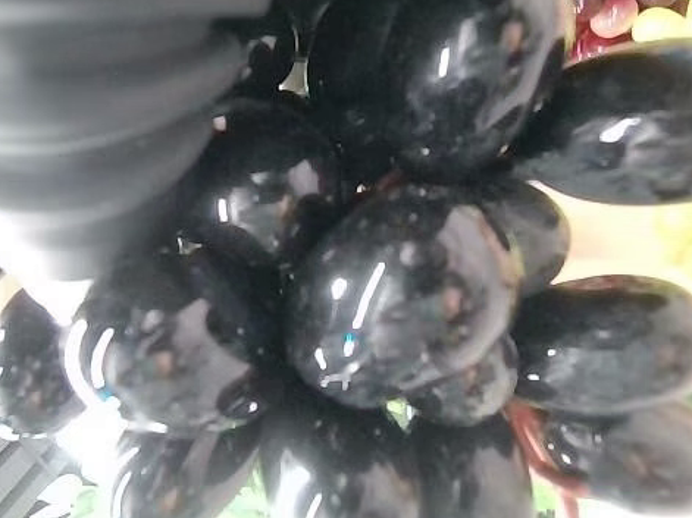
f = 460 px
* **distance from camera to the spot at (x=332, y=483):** 6.8 centimetres
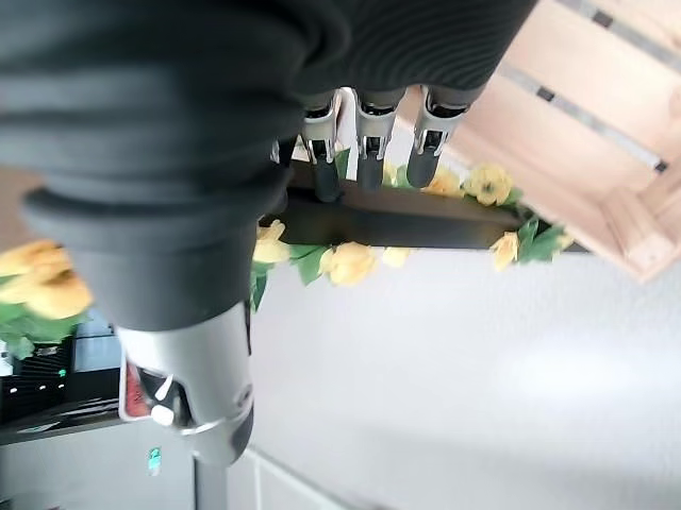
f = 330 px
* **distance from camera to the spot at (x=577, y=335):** 80.0 centimetres
